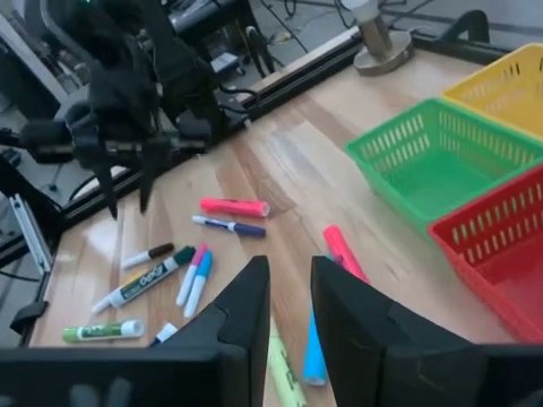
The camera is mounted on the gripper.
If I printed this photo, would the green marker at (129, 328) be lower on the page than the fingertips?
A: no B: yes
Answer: B: yes
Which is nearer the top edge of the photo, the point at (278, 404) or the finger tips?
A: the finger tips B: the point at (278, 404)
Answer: A: the finger tips
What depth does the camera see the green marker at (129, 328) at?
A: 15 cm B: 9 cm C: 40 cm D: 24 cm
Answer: C: 40 cm
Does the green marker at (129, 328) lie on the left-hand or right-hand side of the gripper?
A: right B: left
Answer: B: left
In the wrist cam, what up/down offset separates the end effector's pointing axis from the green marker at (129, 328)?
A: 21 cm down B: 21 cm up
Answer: A: 21 cm down
